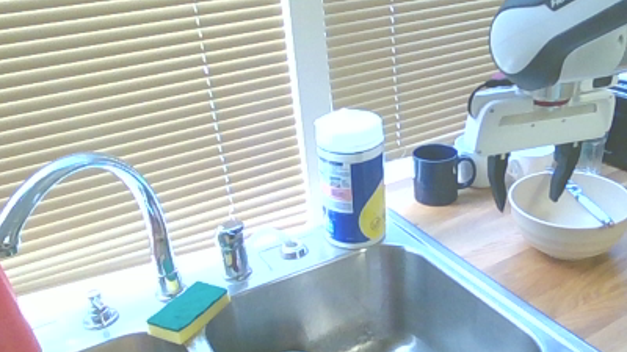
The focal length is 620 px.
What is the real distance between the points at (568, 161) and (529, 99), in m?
0.14
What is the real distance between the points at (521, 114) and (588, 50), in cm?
17.7
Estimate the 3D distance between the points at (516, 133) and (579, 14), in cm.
25.8
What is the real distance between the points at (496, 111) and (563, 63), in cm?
17.1
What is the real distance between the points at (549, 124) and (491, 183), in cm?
11.0
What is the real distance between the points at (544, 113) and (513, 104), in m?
0.05
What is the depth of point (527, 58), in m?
0.58
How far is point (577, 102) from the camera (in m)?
0.76
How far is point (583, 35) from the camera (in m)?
0.52
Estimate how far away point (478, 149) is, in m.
0.76
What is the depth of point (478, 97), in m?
0.74
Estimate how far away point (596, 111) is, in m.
0.79
